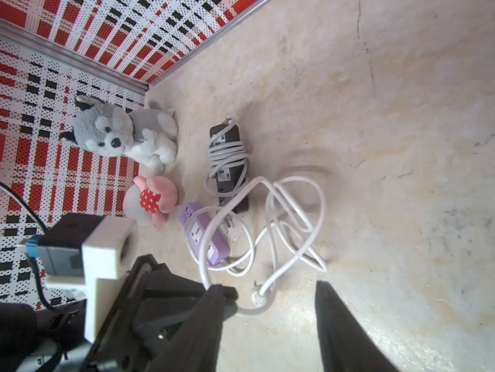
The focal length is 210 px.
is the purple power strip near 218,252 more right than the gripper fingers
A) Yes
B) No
B

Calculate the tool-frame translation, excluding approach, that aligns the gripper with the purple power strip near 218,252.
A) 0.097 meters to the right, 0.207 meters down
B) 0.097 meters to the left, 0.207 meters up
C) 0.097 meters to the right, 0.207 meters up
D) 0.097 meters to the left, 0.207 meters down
D

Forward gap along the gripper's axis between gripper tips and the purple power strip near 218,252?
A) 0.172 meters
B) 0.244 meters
B

